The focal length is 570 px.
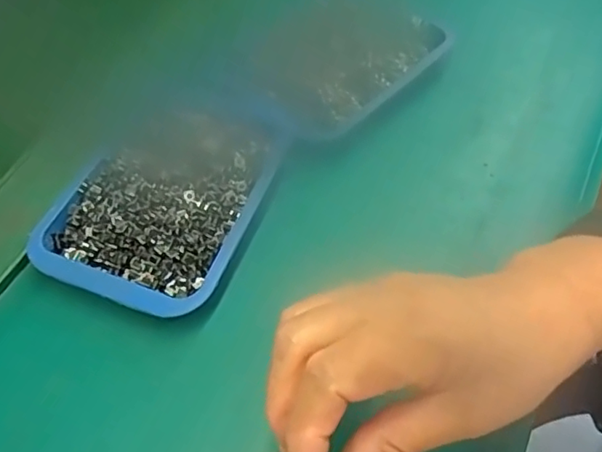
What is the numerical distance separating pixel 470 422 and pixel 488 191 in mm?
198

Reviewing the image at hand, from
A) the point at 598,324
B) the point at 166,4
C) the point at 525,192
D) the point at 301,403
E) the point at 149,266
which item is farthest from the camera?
the point at 166,4

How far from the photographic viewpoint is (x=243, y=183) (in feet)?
1.166

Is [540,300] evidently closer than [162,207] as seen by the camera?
Yes

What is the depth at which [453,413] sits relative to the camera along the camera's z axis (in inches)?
8.04

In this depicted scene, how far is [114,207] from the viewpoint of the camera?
0.348 metres

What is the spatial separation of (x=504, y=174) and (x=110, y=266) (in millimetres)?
255

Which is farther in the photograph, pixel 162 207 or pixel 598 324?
pixel 162 207

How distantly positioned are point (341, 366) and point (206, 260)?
0.524 ft

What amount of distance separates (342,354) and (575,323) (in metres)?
0.097

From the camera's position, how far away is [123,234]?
0.339 meters

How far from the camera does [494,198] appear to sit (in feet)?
1.200

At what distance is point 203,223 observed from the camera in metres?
0.340

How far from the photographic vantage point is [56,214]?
35.3cm

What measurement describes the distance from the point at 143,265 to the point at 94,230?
41 millimetres

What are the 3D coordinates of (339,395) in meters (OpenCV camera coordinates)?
(0.013, 0.056, 0.190)

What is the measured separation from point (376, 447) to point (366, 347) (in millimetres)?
41

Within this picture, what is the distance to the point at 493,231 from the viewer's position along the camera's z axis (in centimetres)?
35.6

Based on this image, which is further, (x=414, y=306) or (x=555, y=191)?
(x=555, y=191)

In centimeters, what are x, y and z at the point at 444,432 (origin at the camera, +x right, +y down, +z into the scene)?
(5.2, 7.4, 20.5)

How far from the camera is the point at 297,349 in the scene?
0.664ft

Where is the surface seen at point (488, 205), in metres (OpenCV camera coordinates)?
(0.122, -0.013, 0.364)

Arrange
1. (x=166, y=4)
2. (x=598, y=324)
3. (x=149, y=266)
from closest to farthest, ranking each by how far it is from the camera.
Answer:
(x=598, y=324) < (x=149, y=266) < (x=166, y=4)
